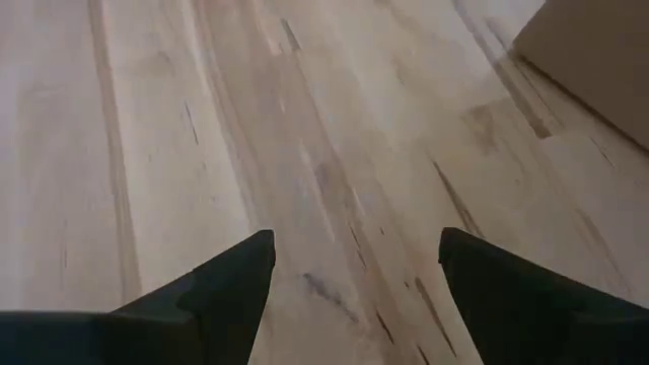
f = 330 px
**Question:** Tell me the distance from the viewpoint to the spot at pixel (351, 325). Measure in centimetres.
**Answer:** The distance from the camera to the spot at pixel (351, 325) is 13.9 centimetres.

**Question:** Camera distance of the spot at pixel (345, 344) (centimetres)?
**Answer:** Looking through the camera, the spot at pixel (345, 344) is about 13.6 centimetres away.

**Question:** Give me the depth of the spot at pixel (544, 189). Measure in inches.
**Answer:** Measured from the camera, the spot at pixel (544, 189) is 7.0 inches away.

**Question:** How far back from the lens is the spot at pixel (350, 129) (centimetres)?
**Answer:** The spot at pixel (350, 129) sits 18.1 centimetres from the camera.

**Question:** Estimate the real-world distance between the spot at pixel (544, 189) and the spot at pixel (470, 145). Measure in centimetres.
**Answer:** Between the spot at pixel (544, 189) and the spot at pixel (470, 145), the distance is 4.5 centimetres.

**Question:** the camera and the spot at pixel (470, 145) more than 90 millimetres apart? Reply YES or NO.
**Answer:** YES.

